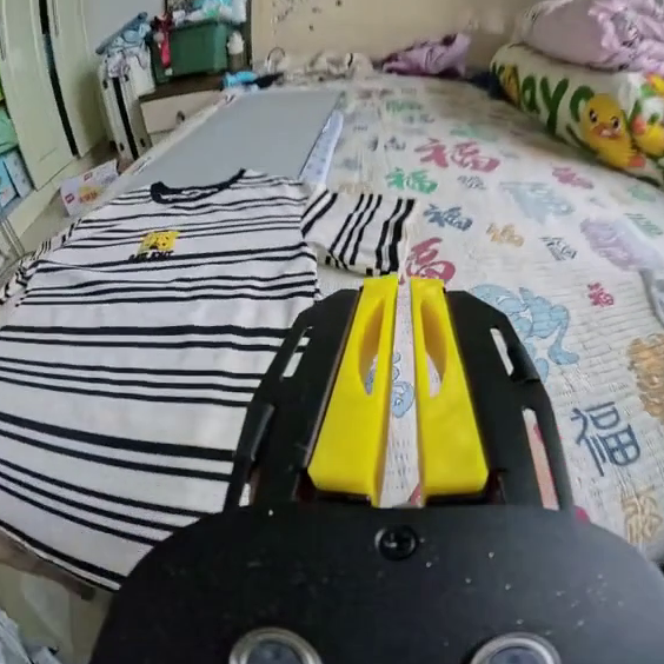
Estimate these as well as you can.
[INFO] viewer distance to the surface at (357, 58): 1.24 meters.
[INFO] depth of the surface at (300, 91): 1.16 meters.
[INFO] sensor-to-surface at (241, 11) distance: 1.33 meters.
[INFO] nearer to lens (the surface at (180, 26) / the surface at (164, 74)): The surface at (180, 26).
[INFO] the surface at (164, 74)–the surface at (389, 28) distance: 1.32 meters.
